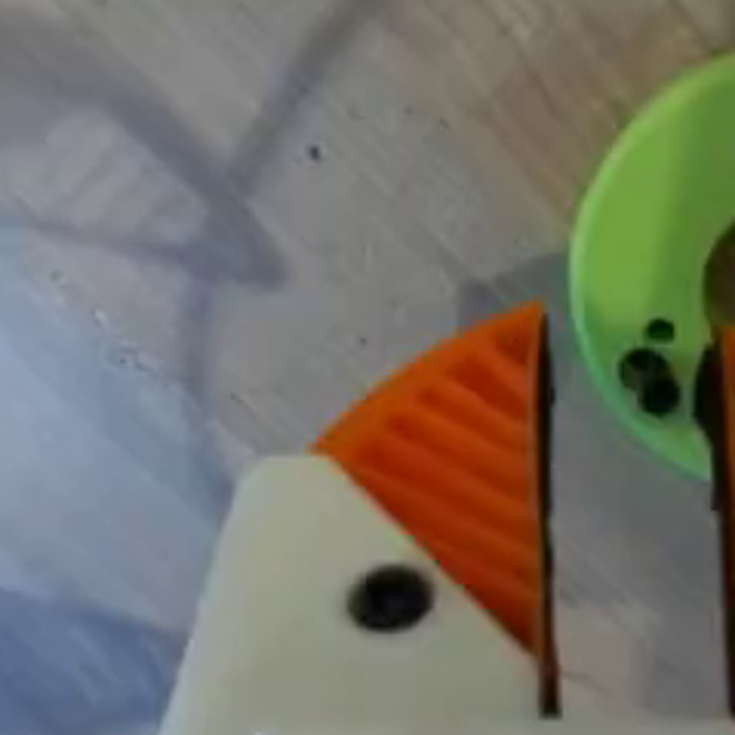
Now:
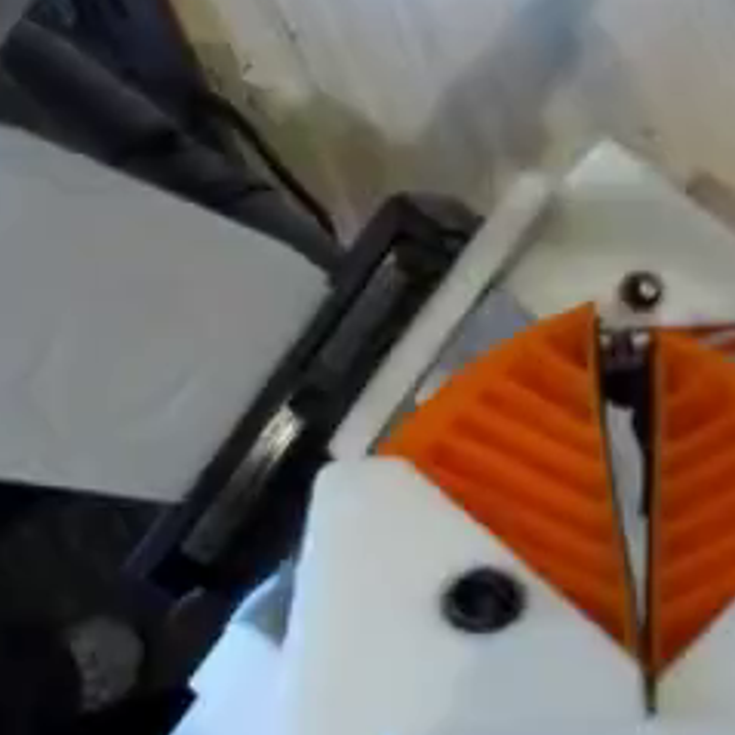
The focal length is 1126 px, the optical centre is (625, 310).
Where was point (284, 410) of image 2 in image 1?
out of view
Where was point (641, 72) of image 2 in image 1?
out of view
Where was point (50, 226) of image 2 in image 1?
out of view
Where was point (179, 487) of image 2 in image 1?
out of view
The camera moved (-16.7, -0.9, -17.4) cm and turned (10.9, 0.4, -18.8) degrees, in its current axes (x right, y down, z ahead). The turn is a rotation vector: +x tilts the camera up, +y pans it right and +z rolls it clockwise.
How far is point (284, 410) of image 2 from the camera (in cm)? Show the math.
Same point in image 1: out of view, so can't triangulate
Estimated depth ≈ 23.0 cm
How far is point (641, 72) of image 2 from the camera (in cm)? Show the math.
Same point in image 1: out of view, so can't triangulate
Estimated depth ≈ 41.3 cm
